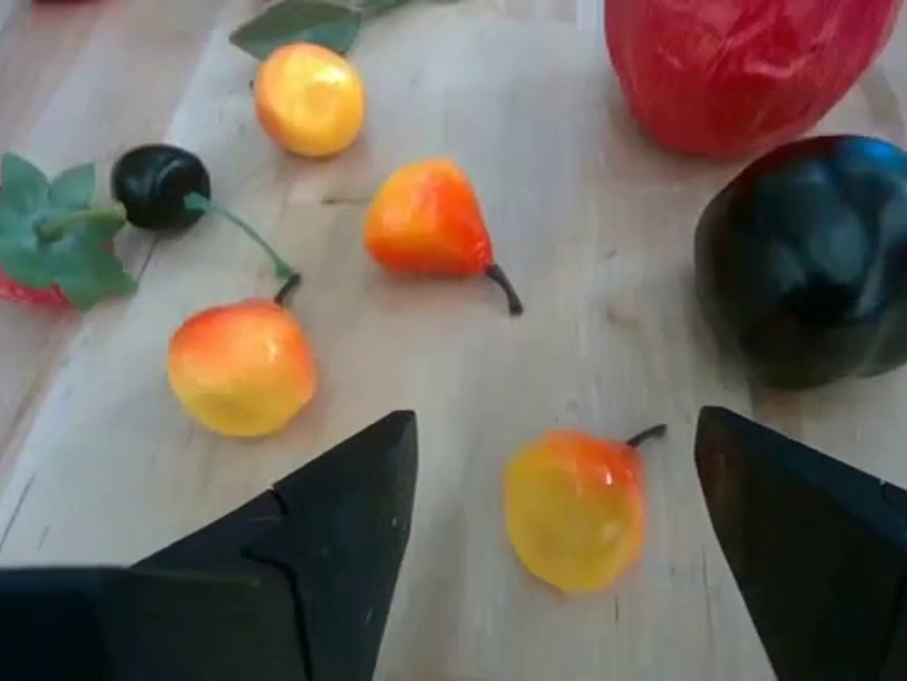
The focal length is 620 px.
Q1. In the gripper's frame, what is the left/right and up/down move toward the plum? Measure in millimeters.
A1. Right by 54 mm and up by 28 mm

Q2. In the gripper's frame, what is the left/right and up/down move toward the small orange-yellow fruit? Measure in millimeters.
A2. Right by 1 mm and down by 15 mm

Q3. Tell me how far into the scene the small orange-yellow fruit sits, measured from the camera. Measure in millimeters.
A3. 116 mm

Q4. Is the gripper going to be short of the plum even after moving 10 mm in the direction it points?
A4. Yes

